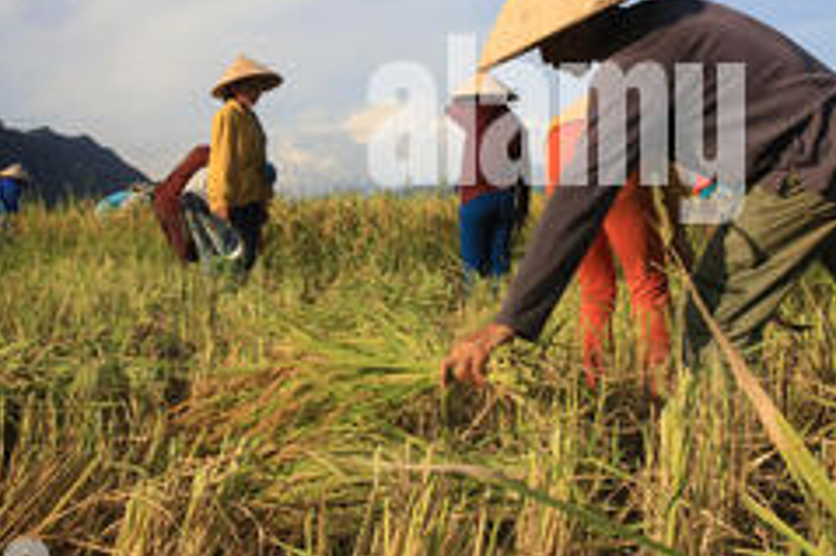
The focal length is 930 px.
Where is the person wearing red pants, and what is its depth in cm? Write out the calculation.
Pixel: (610, 257)
Endpoints: (578, 103), (655, 393)
Size in pixels = √((655 - 578)² + (393 - 103)²) = 300 px
Real size ≈ 84.3 cm
Distance from the camera = focal length · real size / size in pixels = 930 · 84.3 / 300 = 261.3 cm
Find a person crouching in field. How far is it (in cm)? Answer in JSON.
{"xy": [781, 162], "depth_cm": 203.2}
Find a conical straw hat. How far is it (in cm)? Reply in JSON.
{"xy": [557, 1], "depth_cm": 199.6}
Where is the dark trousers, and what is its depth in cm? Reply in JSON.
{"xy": [802, 243], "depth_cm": 203.0}
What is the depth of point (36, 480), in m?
1.740
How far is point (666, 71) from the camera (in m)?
1.962
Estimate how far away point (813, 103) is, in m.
1.995
